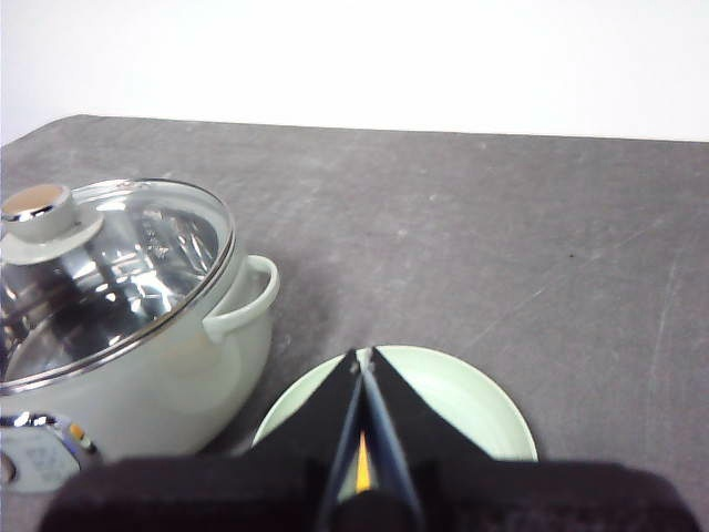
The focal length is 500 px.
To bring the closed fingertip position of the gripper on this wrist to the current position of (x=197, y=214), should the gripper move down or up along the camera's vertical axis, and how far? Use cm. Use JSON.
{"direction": "up", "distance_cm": 7.0}

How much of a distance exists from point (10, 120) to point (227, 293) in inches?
42.51

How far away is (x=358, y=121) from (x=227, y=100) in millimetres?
252

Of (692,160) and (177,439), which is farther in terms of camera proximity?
(692,160)

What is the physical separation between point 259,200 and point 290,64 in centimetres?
26.8

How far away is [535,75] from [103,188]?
0.57 meters

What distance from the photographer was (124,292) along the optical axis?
0.47 metres

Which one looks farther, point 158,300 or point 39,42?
point 39,42

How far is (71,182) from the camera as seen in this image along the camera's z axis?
80.1cm

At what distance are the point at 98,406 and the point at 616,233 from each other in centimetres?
50.9

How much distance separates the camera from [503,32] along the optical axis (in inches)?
26.63

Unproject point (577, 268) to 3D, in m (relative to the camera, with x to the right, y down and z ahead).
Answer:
(0.215, 0.004, 0.504)

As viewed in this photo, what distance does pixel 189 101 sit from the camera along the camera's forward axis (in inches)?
36.82

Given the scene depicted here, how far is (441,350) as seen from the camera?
1.457 ft

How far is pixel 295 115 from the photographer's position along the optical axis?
87.2 cm

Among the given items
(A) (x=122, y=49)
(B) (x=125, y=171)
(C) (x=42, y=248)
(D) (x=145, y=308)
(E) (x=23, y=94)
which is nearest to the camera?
(C) (x=42, y=248)

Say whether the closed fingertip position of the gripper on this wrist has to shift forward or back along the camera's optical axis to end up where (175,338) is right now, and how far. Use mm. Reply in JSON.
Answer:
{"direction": "forward", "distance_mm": 186}

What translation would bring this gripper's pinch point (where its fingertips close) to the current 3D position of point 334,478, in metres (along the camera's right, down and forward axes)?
(-0.005, 0.009, -0.053)

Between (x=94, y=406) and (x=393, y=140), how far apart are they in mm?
601

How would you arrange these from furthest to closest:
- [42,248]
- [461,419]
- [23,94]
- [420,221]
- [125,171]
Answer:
[23,94]
[125,171]
[420,221]
[461,419]
[42,248]

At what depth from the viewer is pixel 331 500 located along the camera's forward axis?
8.1 cm

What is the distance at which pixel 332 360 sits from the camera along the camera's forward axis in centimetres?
41.8

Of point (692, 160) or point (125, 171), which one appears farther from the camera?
point (125, 171)

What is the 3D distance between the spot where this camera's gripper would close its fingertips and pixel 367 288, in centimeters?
38.7

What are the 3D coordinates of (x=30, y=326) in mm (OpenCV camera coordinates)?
(-279, 52, 420)

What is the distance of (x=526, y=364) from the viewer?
422 mm

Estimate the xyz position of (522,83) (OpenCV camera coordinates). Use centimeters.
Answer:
(22.4, -25.6, 70.8)
